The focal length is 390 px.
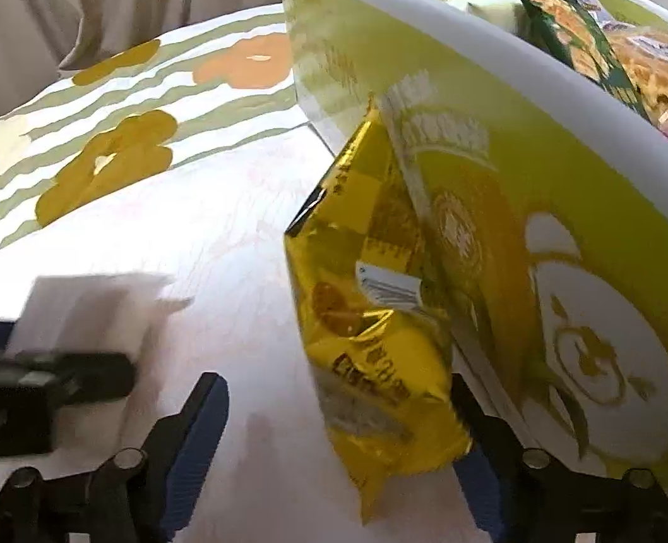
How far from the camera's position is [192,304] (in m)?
0.173

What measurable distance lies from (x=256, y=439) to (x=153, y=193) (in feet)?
0.547

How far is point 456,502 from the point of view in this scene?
0.121 meters

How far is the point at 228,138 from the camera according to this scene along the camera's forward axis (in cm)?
55.6

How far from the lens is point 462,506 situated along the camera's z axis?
0.391ft

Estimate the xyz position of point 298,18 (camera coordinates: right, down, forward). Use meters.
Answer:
(-0.018, -0.129, 0.166)

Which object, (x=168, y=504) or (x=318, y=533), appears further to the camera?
(x=318, y=533)

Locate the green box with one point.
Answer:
(612, 306)

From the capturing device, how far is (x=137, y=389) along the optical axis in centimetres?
14.7

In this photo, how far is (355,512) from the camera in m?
0.120

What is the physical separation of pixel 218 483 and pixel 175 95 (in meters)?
0.727

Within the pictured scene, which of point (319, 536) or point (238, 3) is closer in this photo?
point (319, 536)

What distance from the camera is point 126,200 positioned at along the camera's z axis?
0.222m

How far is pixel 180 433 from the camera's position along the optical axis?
0.079 metres

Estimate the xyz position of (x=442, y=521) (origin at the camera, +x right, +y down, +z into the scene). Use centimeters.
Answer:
(4.0, 9.0, 11.6)

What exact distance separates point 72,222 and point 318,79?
18.2 cm

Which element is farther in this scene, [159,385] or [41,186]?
[41,186]

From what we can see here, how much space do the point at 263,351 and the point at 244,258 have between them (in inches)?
2.02
